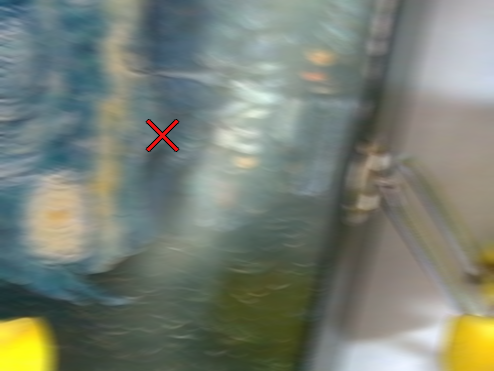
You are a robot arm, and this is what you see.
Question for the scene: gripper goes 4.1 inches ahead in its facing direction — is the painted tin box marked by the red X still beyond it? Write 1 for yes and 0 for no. 0
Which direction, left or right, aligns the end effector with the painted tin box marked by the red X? Left.
